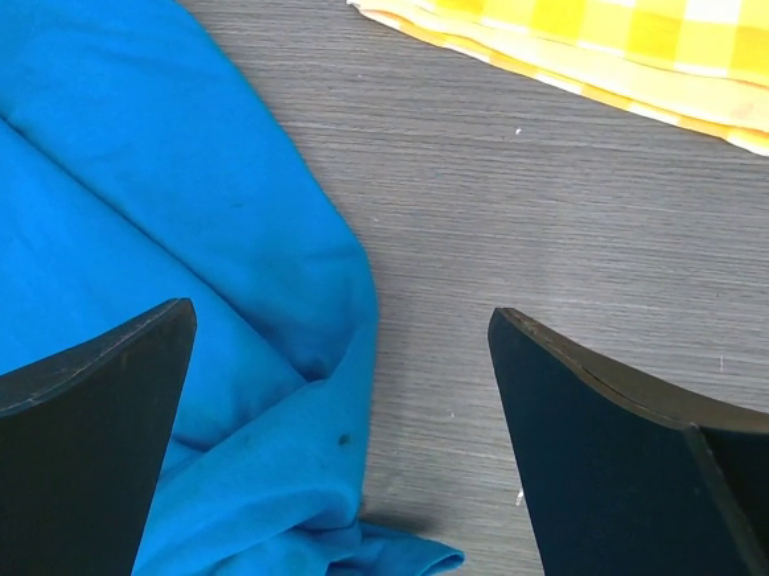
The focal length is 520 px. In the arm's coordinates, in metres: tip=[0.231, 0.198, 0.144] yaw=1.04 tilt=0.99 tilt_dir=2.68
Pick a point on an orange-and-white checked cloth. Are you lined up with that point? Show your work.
Orange-and-white checked cloth: at (650, 28)
Spot straight below the gripper: (364, 318)
Offset right in the picture ≈ 0.153 m
Offset up in the picture ≈ 0.155 m
Picture right, in the arm's axes = (cos(yaw), sin(yaw)) = (cos(1.04), sin(1.04)) = (0.506, 0.862)
Picture up, in the arm's axes = (-sin(yaw), cos(yaw)) = (-0.862, 0.506)
Move = offset right · picture right + offset up · picture up = 0.153 · (0.506, 0.862) + 0.155 · (-0.862, 0.506) = (-0.056, 0.210) m
New position = tip + move = (0.231, 0.198) + (-0.056, 0.210) = (0.175, 0.408) m
Length of the move = √((-0.056)² + 0.210²) = 0.217 m
Lined up (within 0.02 m)? 0.217 ≥ 0.02, so no
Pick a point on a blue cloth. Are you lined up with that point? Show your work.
Blue cloth: at (110, 172)
Spot straight below the gripper: (364, 318)
Offset right in the picture ≈ -0.138 m
Offset up in the picture ≈ 0.078 m
Picture right, in the arm's axes = (cos(yaw), sin(yaw)) = (cos(1.04), sin(1.04)) = (0.506, 0.862)
Picture up, in the arm's axes = (-sin(yaw), cos(yaw)) = (-0.862, 0.506)
Move = offset right · picture right + offset up · picture up = -0.138 · (0.506, 0.862) + 0.078 · (-0.862, 0.506) = (-0.137, -0.079) m
New position = tip + move = (0.231, 0.198) + (-0.137, -0.079) = (0.094, 0.119) m
Length of the move = √((-0.137)² + (-0.079)²) = 0.158 m
Lined up (within 0.02 m)? 0.158 ≥ 0.02, so no
